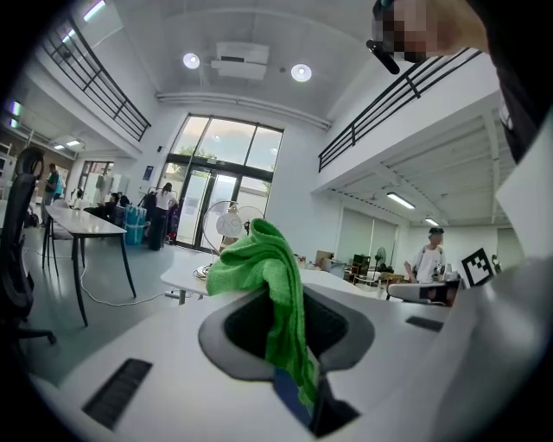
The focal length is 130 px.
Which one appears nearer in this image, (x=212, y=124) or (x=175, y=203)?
(x=175, y=203)

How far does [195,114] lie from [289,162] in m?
3.794

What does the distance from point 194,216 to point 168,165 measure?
1900mm

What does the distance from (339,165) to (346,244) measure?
2.632 m

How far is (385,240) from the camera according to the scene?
442.8 centimetres

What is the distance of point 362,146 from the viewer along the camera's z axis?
1.857m

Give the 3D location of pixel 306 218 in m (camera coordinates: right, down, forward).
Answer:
(0.796, -0.033, 3.702)

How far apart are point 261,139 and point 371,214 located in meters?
4.662

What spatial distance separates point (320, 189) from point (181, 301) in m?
3.478

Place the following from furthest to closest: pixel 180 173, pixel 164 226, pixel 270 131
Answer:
pixel 270 131 → pixel 180 173 → pixel 164 226

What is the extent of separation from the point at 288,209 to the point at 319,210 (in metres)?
0.955

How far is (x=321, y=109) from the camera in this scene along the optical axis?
10.523ft

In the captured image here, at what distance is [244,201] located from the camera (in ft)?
11.998

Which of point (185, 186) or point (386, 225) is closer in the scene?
point (185, 186)

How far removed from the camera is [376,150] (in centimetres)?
153.8

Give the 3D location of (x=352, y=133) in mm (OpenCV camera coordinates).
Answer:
(1585, -1877, 2294)

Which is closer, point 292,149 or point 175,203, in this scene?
point 175,203

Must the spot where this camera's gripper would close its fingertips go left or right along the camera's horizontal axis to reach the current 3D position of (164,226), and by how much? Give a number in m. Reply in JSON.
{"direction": "left", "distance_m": 2.735}

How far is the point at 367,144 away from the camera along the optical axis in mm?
1729

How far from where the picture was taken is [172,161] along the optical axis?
124.00 inches

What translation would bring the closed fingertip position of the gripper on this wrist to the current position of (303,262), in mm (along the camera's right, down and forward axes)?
(571, 923, 2796)

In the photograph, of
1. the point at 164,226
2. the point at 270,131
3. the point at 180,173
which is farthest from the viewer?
the point at 270,131

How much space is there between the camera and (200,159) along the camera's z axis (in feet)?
10.940

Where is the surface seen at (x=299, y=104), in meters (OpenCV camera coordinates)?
(0.634, -3.562, 3.187)

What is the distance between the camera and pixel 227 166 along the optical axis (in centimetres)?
352.3

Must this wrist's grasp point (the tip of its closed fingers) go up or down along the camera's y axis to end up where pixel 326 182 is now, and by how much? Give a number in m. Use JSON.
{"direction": "up", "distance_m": 0.938}

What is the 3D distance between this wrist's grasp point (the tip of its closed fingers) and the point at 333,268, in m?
3.567
